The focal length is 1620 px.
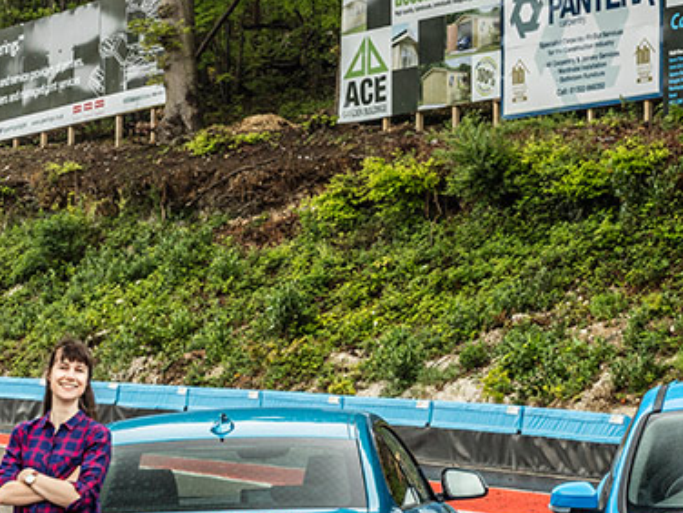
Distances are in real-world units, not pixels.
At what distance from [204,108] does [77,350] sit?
35097 mm

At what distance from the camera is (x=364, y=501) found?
6779 mm

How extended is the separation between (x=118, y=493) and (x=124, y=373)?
23.6 metres

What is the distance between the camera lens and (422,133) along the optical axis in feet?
106

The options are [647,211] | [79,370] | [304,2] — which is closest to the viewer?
[79,370]

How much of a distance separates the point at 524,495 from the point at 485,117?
45.5 ft

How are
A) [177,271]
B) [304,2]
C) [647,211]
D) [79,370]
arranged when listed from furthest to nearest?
[304,2]
[177,271]
[647,211]
[79,370]

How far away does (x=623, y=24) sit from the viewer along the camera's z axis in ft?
94.1

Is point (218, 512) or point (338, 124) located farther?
point (338, 124)

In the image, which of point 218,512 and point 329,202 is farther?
point 329,202

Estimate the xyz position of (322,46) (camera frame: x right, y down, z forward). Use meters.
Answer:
(-0.56, -5.90, 46.15)

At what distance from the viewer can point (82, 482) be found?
244 inches

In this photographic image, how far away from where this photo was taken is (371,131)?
34.3m

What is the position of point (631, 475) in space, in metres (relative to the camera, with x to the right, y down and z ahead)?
(1.30, 0.99, 7.37)

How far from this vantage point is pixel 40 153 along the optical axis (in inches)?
1622

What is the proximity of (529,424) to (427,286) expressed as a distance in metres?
8.24

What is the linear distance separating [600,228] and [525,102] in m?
3.87

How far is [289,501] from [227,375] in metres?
21.7

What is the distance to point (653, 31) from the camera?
93.0 ft

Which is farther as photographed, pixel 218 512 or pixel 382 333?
pixel 382 333

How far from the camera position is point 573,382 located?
23.6 m

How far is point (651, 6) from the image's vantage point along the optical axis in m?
28.3

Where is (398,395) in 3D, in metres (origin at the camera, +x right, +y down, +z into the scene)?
(0.89, 2.18, 25.49)
